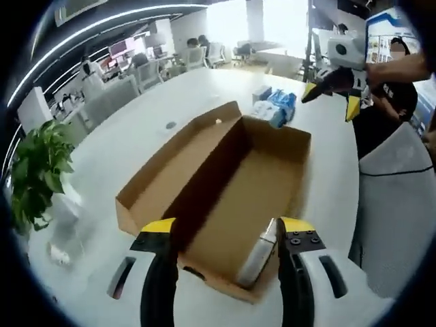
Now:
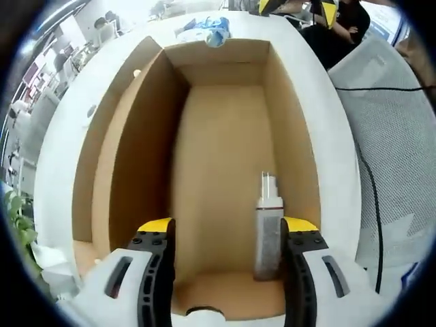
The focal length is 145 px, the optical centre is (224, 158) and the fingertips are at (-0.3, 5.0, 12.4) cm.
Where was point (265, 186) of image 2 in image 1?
[270, 227]
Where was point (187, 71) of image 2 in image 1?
[253, 136]
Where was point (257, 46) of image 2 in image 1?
[302, 136]
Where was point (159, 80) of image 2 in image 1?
[233, 139]
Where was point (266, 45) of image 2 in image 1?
[308, 137]
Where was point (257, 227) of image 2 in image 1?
[254, 248]
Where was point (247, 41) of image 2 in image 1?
[296, 131]
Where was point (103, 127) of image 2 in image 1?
[177, 146]
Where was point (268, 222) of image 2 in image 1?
[262, 248]
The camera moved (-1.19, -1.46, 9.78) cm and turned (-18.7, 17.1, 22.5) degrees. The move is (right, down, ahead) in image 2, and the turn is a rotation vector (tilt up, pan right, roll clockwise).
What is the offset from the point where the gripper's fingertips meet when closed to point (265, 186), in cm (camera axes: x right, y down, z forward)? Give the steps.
Same point in image 1: (270, 227)
Lens distortion: too large to triangulate
Depth ~ 14.9 cm
Right of the camera ~ 4.4 cm
Down from the camera ~ 2.9 cm
Offset = (right, down, depth) - fingertips = (4.4, 2.9, 14.9) - (-0.3, 5.0, 12.4) = (4.7, -2.1, 2.5) cm
Would the fingertips close on that exact spot? no
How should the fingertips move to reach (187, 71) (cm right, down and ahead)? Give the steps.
Same point in image 1: (253, 136)
Lens distortion: too large to triangulate
Depth ~ 19.0 cm
Right of the camera ~ -5.8 cm
Down from the camera ~ -13.7 cm
Offset = (right, down, depth) - fingertips = (-5.8, -13.7, 19.0) - (-0.3, 5.0, 12.4) = (-5.5, -18.7, 6.6) cm
Would the fingertips close on that exact spot? no
